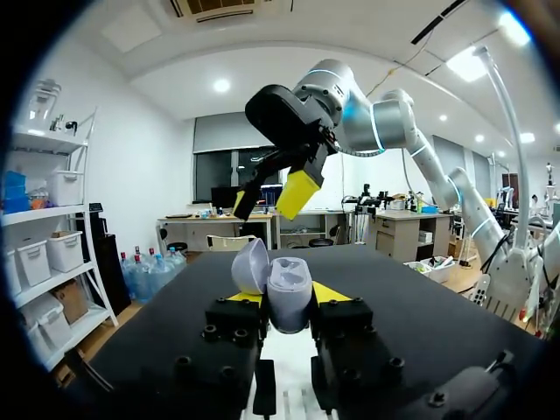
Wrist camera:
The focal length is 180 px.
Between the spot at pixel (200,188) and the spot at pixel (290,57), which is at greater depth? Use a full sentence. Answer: Between the spot at pixel (200,188) and the spot at pixel (290,57), the greater distance from the camera belongs to the spot at pixel (200,188).
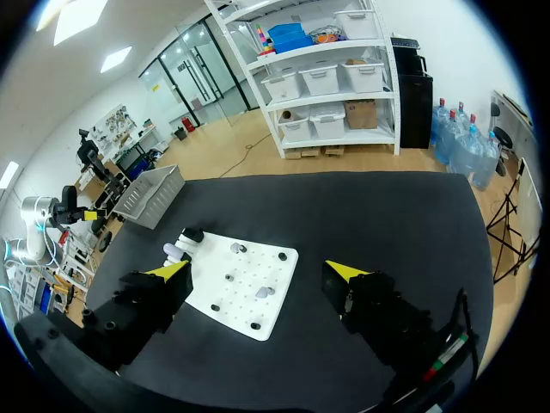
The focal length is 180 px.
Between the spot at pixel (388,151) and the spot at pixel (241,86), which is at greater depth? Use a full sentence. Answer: Between the spot at pixel (388,151) and the spot at pixel (241,86), the greater distance from the camera belongs to the spot at pixel (241,86).
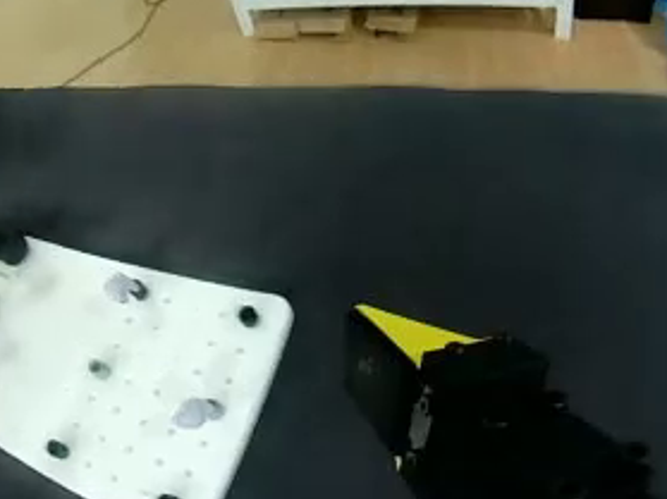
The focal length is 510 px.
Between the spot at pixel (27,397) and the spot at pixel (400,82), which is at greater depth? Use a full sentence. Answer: Between the spot at pixel (27,397) and the spot at pixel (400,82), the greater distance from the camera belongs to the spot at pixel (400,82).
